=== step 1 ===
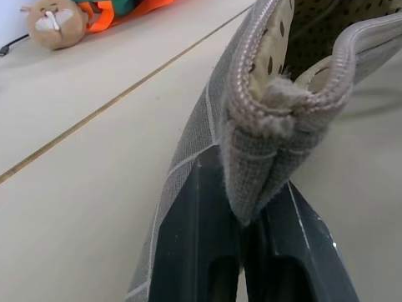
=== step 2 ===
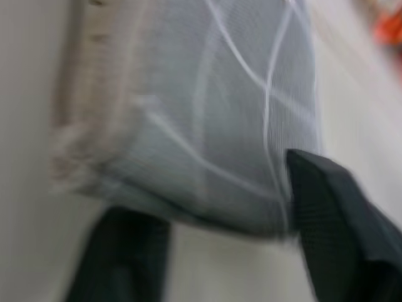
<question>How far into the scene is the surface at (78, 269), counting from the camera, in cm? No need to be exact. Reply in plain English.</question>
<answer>The depth is 6 centimetres.</answer>
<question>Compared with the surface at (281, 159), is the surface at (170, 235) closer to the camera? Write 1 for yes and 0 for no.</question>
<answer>1</answer>
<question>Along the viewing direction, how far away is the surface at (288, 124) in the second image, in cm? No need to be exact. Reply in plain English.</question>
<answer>The surface at (288, 124) in the second image sits about 12 centimetres away.</answer>
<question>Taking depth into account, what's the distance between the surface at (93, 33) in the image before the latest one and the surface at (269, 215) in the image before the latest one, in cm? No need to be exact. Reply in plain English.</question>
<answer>47 centimetres or so.</answer>
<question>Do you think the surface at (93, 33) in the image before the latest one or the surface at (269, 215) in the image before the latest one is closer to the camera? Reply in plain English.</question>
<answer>I'd say the surface at (269, 215) in the image before the latest one.</answer>
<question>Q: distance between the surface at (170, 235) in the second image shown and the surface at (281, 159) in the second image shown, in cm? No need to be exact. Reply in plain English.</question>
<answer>I'd say 5 centimetres.</answer>
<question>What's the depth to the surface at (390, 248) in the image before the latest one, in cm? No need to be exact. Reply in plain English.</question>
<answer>Its depth is about 12 centimetres.</answer>
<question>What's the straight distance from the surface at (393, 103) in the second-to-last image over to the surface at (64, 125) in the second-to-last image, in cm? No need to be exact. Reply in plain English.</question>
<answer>Somewhere around 24 centimetres.</answer>
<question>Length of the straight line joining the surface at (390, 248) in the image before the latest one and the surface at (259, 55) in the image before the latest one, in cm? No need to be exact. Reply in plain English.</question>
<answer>It's about 10 centimetres.</answer>
